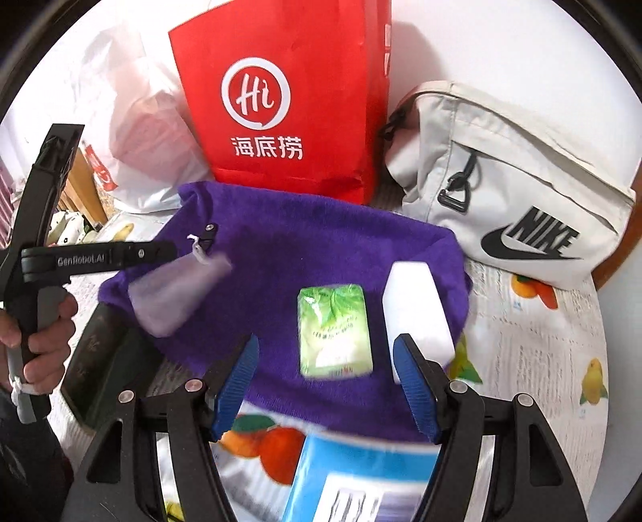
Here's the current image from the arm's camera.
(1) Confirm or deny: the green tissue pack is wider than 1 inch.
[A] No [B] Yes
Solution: [B]
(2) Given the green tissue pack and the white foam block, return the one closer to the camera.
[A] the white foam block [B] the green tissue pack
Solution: [A]
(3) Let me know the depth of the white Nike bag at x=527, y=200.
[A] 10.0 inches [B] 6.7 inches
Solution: [B]
